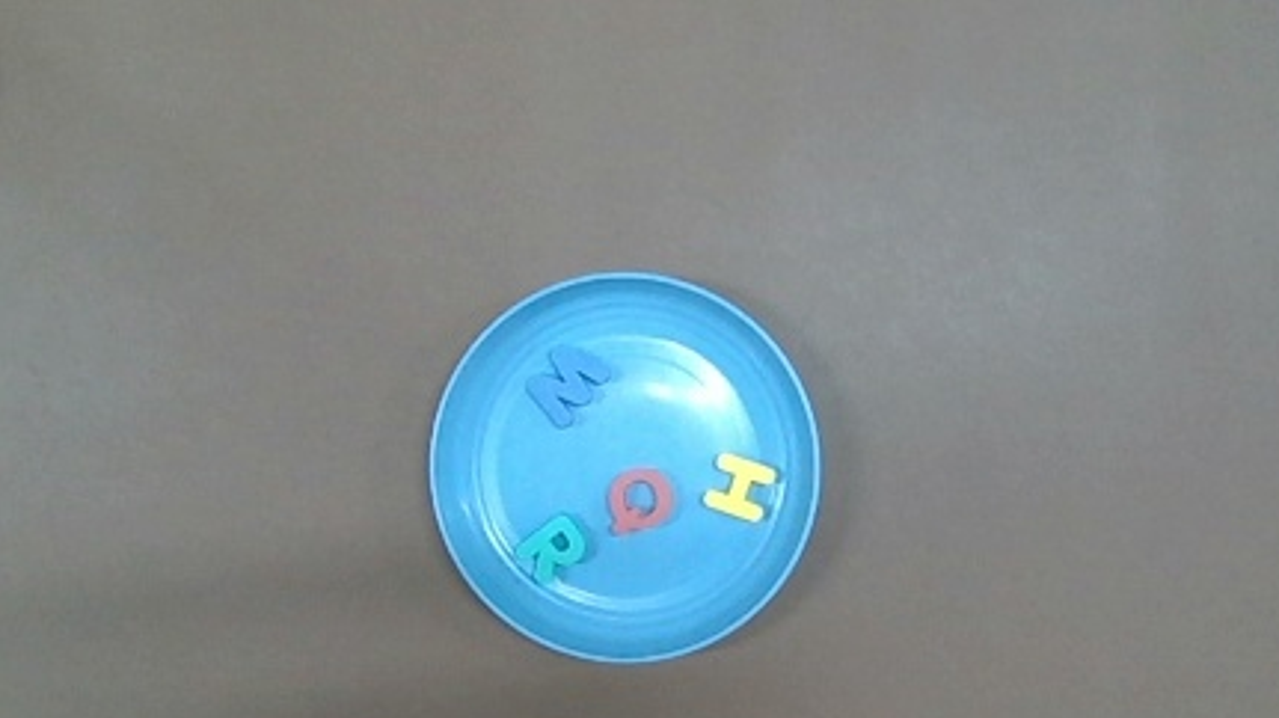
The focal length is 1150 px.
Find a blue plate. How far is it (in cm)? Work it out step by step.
Position in the image: (624, 449)
Endpoints: (488, 604), (761, 331)
Span in pixels = √((761 − 488)² + (604 − 331)²) = 386 px
Actual span ≈ 19.7 cm
Depth = focal length × actual span ÷ span in pixels = 1150 × 19.7 ÷ 386 = 58.7 cm
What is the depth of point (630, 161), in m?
0.593
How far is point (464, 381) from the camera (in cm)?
58.2
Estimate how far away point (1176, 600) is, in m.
0.602
